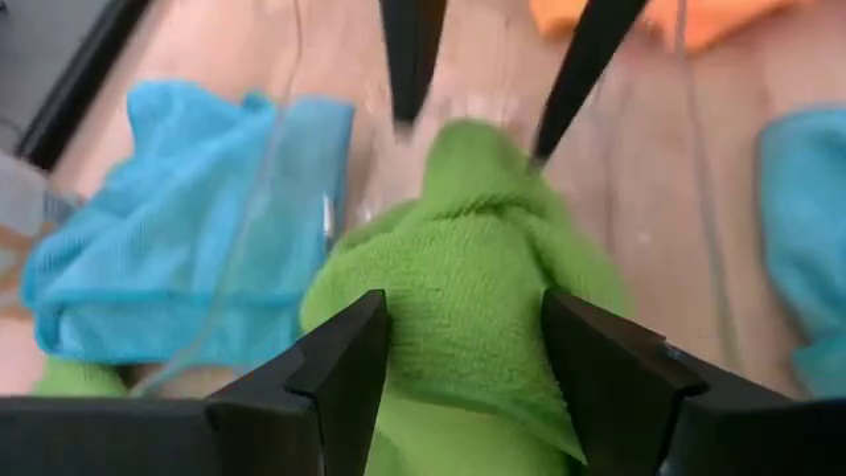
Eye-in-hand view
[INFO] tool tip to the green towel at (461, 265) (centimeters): 1.3
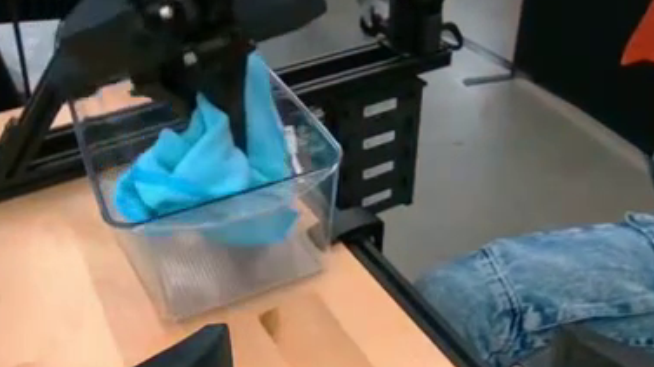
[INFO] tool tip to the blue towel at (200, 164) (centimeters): 28.1
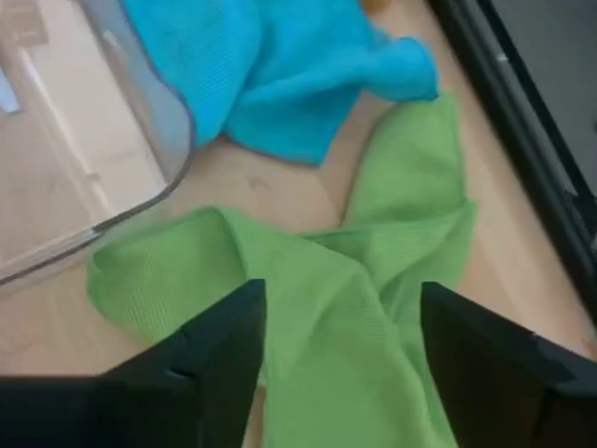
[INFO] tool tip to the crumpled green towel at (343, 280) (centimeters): 12.0
